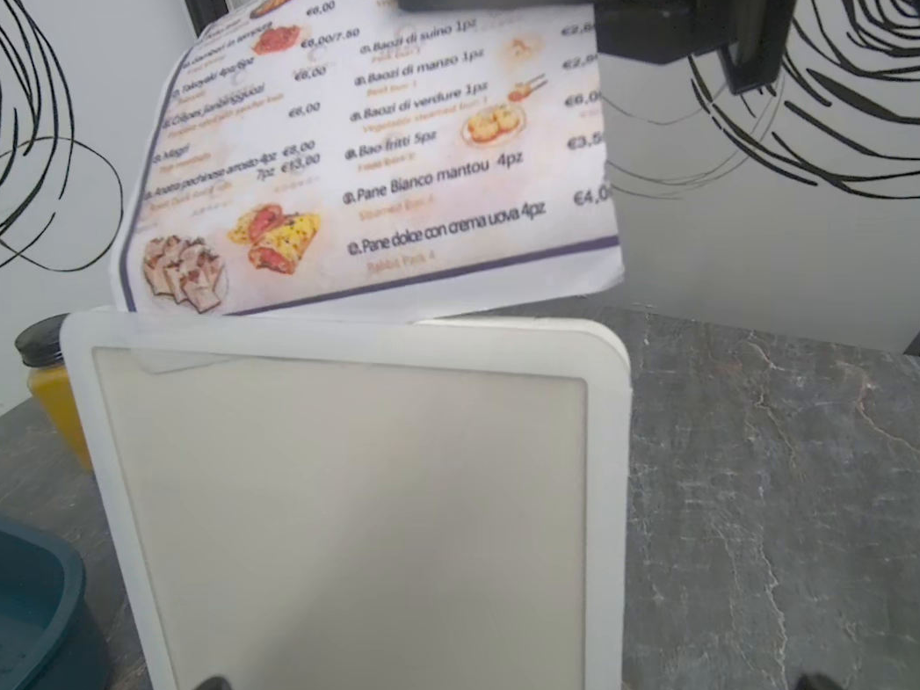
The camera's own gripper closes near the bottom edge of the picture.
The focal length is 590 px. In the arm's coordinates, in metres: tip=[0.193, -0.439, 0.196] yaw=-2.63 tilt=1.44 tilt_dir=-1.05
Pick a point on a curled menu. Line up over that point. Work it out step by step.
Curled menu: pixel (367, 141)
Where the gripper would land: below the image
Error right in the image ~ -0.035 m
Error up in the image ~ 0.114 m
Image right, in the arm's axes = (cos(yaw), sin(yaw)) = (cos(-2.63), sin(-2.63)) = (-0.872, -0.490)
Image up, in the arm's axes = (-sin(yaw), cos(yaw)) = (0.490, -0.872)
Move = error right * image right + error up * image up = -0.035 * (-0.872, -0.490) + 0.114 * (0.490, -0.872) = (0.086, -0.082) m
Target = tip + move = (0.193, -0.439) + (0.086, -0.082) = (0.279, -0.521) m
Length of the move = sqrt(0.086**2 + (-0.082)**2) = 0.119 m
Lined up already (within 0.02 m)? 0.119 >= 0.02, so no
